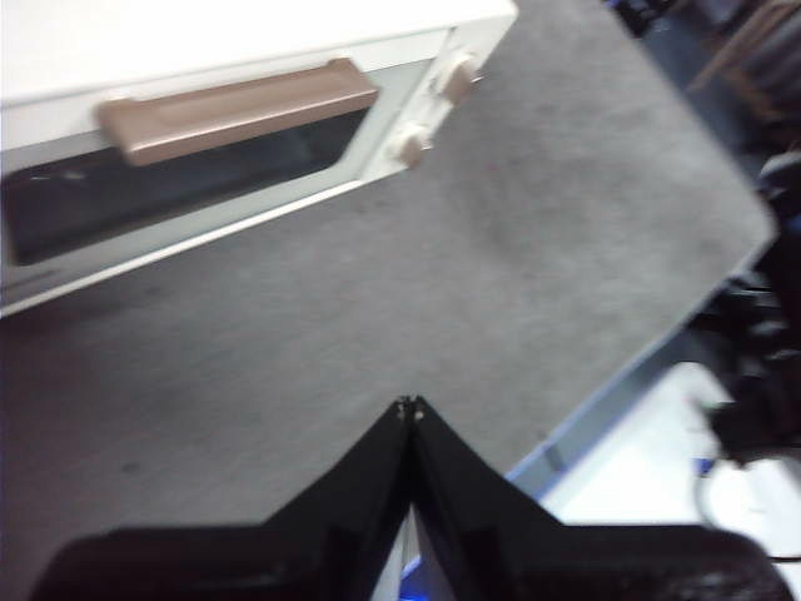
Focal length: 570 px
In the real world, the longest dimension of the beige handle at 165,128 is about 0.13 m.
